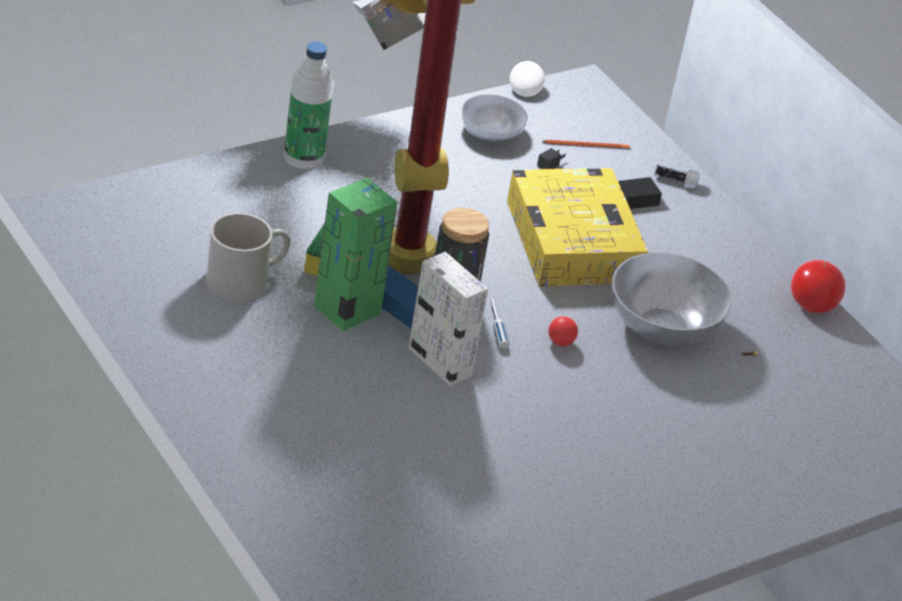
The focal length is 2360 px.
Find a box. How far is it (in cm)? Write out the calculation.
Pixel: (573, 224)
Endpoints: (521, 241), (626, 202)
Apparent size = sqrt((626 - 521)^2 + (241 - 202)^2) = 112 px
Real size ≈ 17.2 cm
Distance = focal length * real size / apparent size = 2360 * 17.2 / 112 = 362.4 cm
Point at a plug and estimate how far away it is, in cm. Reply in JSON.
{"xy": [550, 159], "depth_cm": 367.4}
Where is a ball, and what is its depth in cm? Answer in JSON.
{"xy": [563, 331], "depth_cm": 333.8}
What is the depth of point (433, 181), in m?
3.35
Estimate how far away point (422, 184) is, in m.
3.35
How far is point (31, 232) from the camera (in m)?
3.40
